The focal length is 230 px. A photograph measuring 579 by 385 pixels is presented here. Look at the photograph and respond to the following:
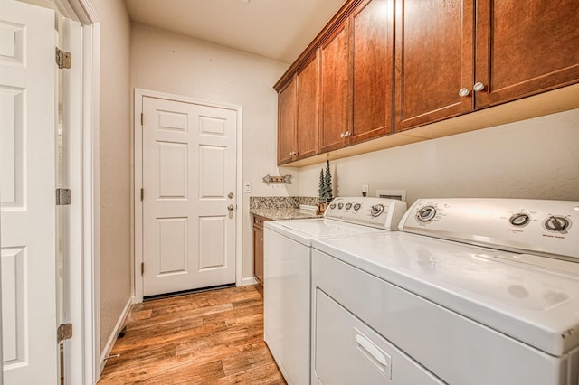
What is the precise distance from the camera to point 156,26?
2291 millimetres

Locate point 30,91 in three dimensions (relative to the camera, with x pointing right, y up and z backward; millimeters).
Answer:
(-1280, 498, -1146)

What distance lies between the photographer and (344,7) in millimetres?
1564

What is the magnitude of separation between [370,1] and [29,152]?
2.01 metres

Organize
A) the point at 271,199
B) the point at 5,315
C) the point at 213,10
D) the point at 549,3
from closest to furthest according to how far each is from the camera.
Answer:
the point at 549,3
the point at 5,315
the point at 213,10
the point at 271,199

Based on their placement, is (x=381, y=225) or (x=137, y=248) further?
(x=137, y=248)

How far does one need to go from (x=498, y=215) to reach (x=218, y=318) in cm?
201

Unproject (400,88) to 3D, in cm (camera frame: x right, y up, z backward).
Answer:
(58, 54, -120)

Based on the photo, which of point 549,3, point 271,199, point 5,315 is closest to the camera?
point 549,3

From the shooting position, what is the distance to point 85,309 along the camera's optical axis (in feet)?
4.16

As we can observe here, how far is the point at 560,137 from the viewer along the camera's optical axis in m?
0.91

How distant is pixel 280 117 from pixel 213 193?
3.84 ft

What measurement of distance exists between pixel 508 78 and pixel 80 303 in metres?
2.18

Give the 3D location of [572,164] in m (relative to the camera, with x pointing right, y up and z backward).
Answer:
(1.07, 0.10, -0.88)

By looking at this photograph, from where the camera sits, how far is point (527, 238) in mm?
765

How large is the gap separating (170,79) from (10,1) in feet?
4.23

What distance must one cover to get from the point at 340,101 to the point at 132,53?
2.07m

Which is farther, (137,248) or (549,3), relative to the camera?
(137,248)

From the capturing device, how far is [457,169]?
1247mm

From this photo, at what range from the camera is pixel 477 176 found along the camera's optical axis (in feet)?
3.81

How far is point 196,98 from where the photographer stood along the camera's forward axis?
2463mm

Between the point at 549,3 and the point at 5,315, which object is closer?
the point at 549,3

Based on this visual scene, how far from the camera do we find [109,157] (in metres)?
1.57
